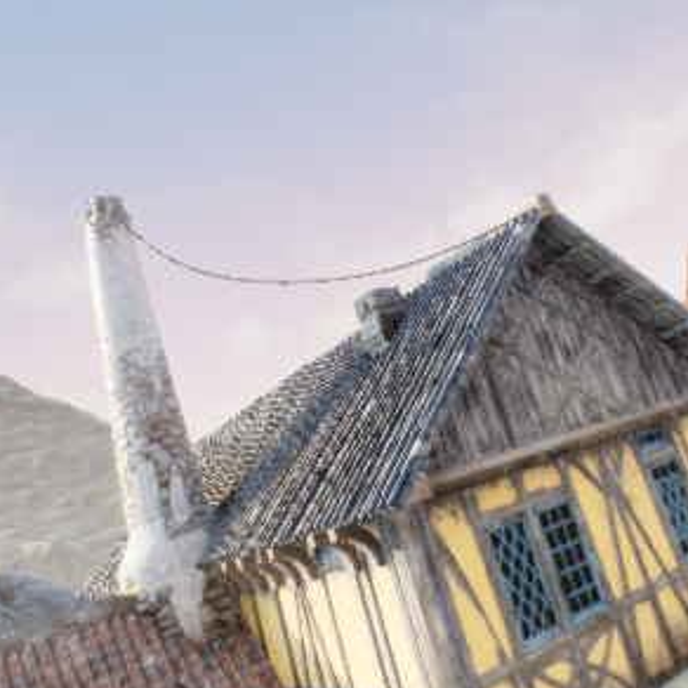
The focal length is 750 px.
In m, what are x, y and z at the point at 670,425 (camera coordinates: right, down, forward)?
(4.69, 1.14, 10.69)

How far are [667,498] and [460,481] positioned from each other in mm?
3497

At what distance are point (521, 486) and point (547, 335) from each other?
2.00m

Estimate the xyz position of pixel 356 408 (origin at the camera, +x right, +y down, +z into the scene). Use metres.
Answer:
(0.20, 0.81, 10.03)

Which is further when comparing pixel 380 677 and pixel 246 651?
pixel 246 651

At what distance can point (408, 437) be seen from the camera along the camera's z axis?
782cm

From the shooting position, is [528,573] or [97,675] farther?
[97,675]

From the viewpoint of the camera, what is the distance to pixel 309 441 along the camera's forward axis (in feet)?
35.6

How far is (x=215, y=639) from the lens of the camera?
1124 cm

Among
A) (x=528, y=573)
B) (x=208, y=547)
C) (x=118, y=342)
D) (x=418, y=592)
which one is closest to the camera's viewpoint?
(x=418, y=592)

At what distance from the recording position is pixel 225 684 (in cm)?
1066

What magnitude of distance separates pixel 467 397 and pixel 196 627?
5416 millimetres

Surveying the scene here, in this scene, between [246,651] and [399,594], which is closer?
[399,594]

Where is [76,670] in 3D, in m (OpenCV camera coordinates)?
(-3.41, 4.15, 10.52)

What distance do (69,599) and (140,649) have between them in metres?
9.00

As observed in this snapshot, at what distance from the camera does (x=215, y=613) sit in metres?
11.4

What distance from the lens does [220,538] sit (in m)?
11.2

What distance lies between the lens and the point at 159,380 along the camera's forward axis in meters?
12.4

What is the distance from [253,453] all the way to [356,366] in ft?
9.70

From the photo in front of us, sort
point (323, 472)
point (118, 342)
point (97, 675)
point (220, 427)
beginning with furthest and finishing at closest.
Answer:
1. point (220, 427)
2. point (118, 342)
3. point (97, 675)
4. point (323, 472)

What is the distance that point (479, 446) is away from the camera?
8550 mm

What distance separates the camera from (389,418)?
866 centimetres

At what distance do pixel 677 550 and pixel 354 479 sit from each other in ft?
15.3
